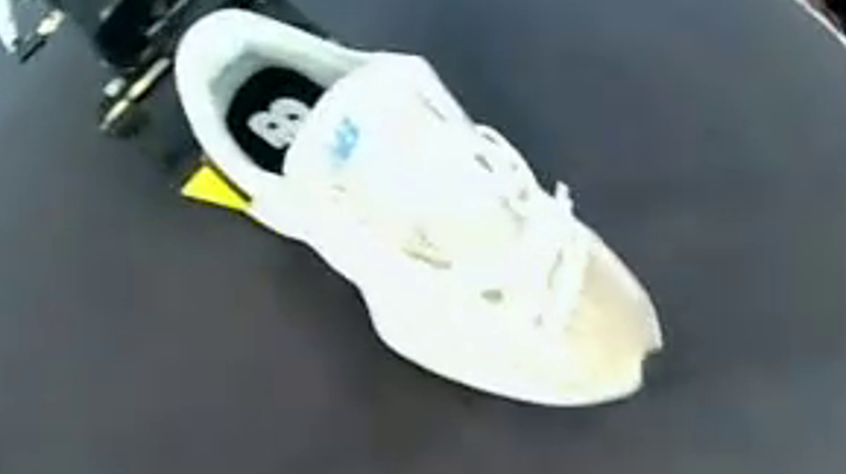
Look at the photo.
A person stands in front of the camera, facing it. Which of their hands, left or right, is nearer to the black insole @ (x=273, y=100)?
Right.

A person stands in front of the camera, facing it. Which of their hands, left or right, is nearer to the black insole?
Right.

